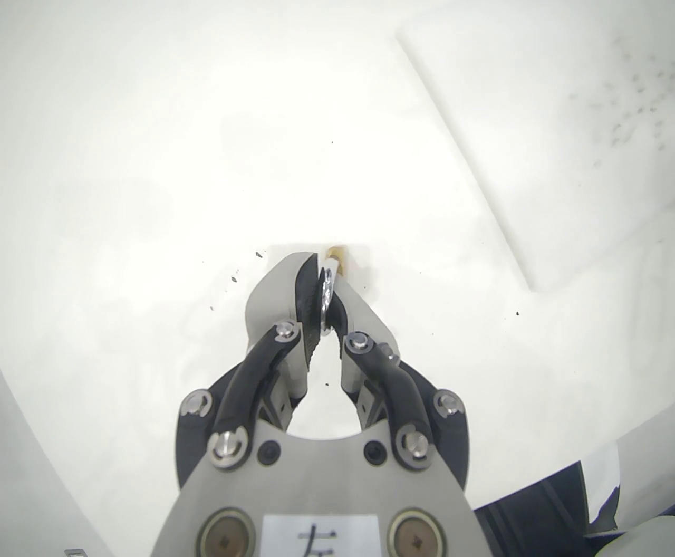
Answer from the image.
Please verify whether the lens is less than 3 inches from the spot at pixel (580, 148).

no

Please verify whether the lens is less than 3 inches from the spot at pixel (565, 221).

no

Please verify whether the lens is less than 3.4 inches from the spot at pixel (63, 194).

no

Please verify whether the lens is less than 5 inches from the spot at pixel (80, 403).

no

